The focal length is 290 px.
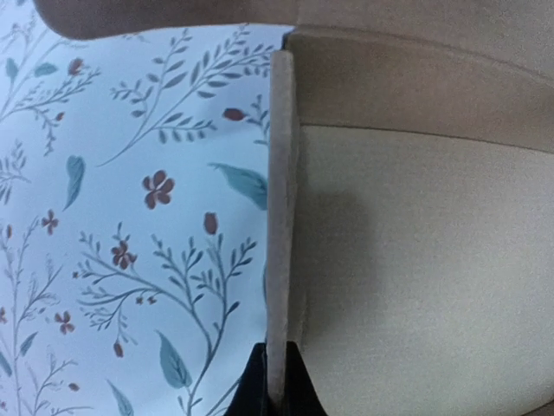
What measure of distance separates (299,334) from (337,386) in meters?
0.034

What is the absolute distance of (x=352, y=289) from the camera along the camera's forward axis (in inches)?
4.78

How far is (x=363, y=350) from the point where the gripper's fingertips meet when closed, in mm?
50

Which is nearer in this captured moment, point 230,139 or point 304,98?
point 304,98

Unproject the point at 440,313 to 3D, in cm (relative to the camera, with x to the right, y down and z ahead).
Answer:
(7.9, 5.2, 11.9)

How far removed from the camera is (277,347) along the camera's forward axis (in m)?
0.067

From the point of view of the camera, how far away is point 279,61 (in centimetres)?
6.7

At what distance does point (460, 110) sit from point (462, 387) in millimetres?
140

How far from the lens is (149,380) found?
12.2cm

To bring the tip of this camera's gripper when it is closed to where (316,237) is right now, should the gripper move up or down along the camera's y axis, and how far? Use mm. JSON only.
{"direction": "up", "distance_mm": 39}

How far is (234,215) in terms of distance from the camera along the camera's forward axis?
0.126 meters

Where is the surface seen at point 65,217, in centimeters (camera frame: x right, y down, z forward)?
(-10.8, 0.7, 12.6)

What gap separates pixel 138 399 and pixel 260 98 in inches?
6.49

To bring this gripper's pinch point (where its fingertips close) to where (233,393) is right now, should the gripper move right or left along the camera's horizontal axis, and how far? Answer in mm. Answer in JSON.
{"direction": "left", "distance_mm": 20}

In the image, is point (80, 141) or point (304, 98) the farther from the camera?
point (80, 141)

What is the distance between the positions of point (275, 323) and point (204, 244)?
0.068 m

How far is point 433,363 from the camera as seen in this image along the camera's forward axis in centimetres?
11.7

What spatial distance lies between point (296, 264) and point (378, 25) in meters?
0.094

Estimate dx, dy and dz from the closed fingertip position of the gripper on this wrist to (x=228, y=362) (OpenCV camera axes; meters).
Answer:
(-0.022, 0.021, 0.030)

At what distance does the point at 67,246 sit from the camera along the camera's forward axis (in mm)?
125

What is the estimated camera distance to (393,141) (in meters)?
0.125

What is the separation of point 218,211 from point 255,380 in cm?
7.4

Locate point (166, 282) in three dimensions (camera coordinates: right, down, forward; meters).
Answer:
(-0.049, 0.036, 0.125)

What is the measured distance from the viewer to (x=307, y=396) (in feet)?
0.203
